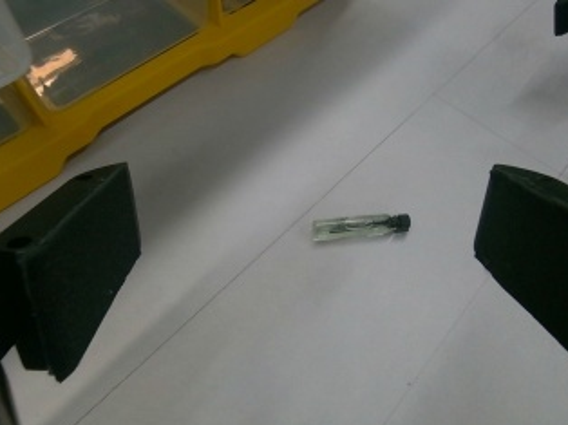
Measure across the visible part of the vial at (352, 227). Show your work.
True span ≈ 5.1 cm
Edge pixels: (311, 231), (408, 223)
Span in pixels = √((408 − 311)² + (231 − 223)²) = 97 px
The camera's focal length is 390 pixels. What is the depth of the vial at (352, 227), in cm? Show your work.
Distance from the camera = focal length × true span / span in pixels = 390 × 5.1 / 97 = 20.5 cm
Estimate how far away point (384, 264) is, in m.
0.202
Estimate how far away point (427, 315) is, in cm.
19.0
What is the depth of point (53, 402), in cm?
16.2
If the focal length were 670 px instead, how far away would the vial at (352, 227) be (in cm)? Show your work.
Distance from the camera = focal length × true span / span in pixels = 670 × 5.1 / 97 = 35.2 cm
